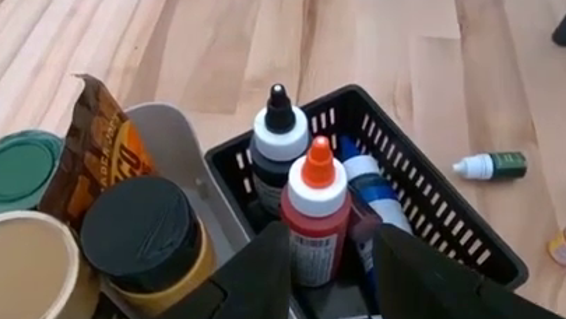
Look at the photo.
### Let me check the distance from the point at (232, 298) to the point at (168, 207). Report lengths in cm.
12.1 cm.

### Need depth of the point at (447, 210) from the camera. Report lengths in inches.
10.0 in.

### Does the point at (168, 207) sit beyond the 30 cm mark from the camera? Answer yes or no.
No.

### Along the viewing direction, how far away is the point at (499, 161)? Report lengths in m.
0.303 m.

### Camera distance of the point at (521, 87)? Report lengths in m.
0.365 m.

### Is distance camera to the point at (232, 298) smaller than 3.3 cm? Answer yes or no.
No.

